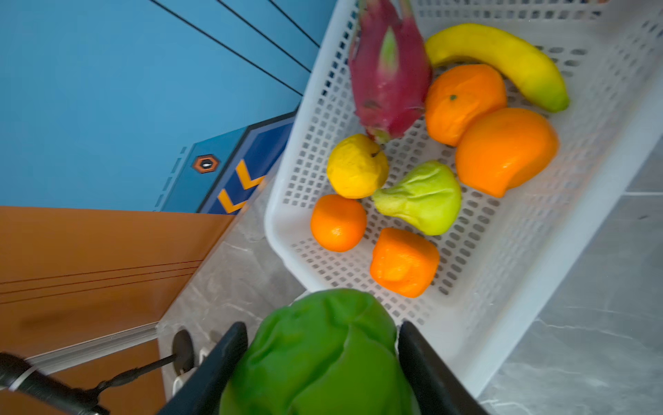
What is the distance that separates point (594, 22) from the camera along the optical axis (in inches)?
7.85

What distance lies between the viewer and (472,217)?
10.03 inches

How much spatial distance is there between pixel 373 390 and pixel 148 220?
0.534 metres

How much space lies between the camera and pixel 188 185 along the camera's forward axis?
0.440m

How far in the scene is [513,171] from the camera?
0.607 ft

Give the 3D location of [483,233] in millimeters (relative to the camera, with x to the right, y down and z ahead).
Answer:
(171, 33, 248)

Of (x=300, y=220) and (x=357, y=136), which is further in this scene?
(x=300, y=220)

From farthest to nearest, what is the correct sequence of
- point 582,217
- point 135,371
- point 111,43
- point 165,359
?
point 165,359, point 135,371, point 111,43, point 582,217

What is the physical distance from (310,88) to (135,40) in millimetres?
195

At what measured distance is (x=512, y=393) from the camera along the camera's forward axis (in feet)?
0.743

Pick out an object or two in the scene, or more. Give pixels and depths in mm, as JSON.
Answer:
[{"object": "yellow round fruit", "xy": [356, 167], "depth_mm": 265}, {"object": "banana", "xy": [502, 61], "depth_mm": 219}, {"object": "pale pear", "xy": [420, 197], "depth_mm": 225}]

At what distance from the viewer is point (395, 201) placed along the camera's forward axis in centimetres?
23.4

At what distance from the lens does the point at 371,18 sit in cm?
23.3

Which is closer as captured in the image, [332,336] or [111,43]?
[332,336]

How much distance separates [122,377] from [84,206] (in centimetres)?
41.9

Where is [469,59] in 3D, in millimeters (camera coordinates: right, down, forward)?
(154, -139, 244)

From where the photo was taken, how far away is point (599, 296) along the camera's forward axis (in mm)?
197

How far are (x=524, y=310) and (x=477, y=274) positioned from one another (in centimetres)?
11.0
